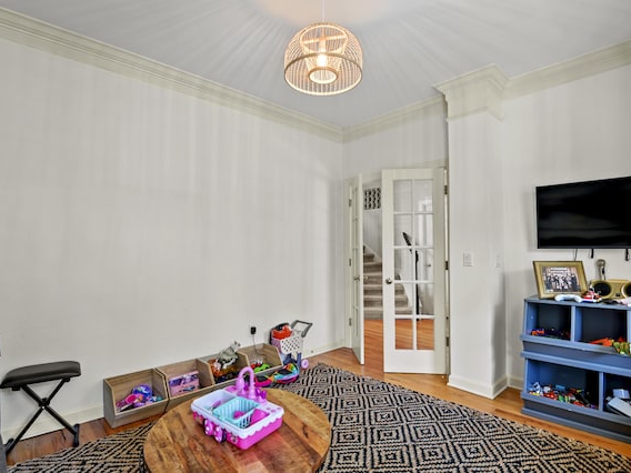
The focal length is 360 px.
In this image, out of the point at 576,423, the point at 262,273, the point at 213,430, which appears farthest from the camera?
the point at 262,273

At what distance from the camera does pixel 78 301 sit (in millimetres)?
2492

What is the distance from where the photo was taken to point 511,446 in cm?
227

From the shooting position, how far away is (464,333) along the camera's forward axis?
128 inches

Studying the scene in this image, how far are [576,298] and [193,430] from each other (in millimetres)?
2646

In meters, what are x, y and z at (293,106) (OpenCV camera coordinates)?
(-0.24, -1.40, 3.85)

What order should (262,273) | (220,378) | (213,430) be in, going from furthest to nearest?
(262,273) → (220,378) → (213,430)

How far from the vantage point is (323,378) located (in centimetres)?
339

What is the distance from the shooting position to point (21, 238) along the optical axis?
2281mm

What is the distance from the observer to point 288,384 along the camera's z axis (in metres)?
3.23

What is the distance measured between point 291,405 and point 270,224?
2196 millimetres

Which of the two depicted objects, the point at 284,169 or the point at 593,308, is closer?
the point at 593,308

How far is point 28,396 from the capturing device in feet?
7.40

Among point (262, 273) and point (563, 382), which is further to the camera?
point (262, 273)

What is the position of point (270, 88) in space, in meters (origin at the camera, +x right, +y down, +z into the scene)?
(-0.44, -1.42, 3.41)

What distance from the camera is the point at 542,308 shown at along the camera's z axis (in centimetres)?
304

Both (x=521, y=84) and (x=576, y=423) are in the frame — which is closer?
(x=576, y=423)

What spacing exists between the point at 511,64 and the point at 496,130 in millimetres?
530

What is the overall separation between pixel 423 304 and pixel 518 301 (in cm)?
84

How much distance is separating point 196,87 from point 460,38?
2209mm

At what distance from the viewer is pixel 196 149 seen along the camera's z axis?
3.20m

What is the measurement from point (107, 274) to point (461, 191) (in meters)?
3.07

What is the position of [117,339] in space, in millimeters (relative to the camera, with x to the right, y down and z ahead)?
(-1521, 787, 2672)
